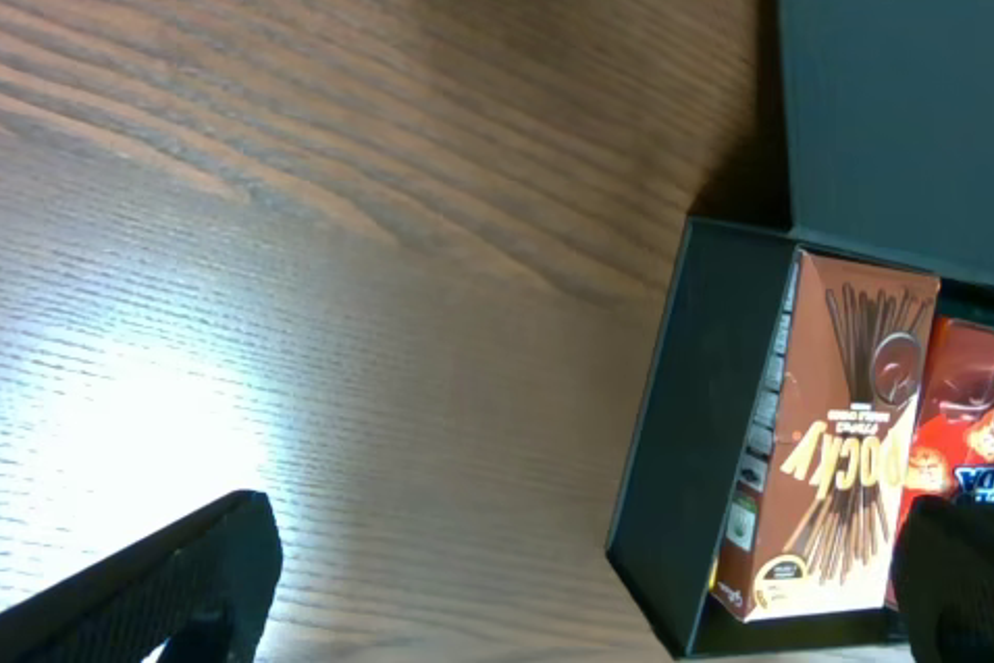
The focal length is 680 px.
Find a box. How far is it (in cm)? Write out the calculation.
Position in the image: (814, 508)
Opposite edges: (794, 614), (862, 263)
Apparent size = sqrt((862 - 794)^2 + (614 - 263)^2) = 358 px
True size ≈ 14.8 cm
Distance = focal length * true size / apparent size = 680 * 14.8 / 358 = 28.1 cm
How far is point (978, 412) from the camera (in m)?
0.303
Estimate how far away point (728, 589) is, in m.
0.284
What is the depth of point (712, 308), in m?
0.299
